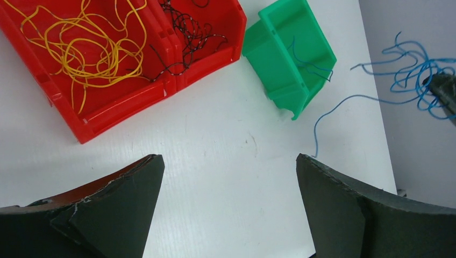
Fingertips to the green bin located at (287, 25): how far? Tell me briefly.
Close to 361 millimeters.

